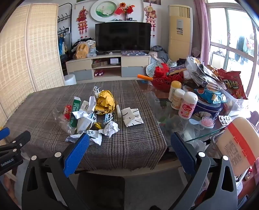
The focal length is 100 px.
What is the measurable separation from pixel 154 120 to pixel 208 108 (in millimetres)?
248

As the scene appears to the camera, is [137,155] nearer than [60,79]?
Yes

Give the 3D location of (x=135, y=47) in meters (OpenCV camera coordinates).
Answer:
(0.123, -1.160, 1.725)

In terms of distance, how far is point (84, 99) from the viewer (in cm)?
48.2

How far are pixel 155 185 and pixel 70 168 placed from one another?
601 mm

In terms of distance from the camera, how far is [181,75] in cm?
45.3

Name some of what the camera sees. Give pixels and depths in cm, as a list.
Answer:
- plaid cloth (129,145): 27.2 cm

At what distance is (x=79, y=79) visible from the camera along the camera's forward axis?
5.256ft

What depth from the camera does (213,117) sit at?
32.5cm

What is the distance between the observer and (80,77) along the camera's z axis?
1.579 meters

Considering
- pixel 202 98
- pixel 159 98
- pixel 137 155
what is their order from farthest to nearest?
1. pixel 159 98
2. pixel 202 98
3. pixel 137 155

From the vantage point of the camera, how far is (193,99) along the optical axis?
1.007ft

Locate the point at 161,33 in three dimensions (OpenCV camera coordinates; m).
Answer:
(0.695, -1.586, 1.645)

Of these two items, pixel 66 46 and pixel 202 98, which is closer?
pixel 202 98

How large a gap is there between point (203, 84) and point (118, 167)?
0.495 meters

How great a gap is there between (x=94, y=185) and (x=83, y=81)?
1.699 m

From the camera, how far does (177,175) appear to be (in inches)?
18.50

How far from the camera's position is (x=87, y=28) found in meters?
1.476
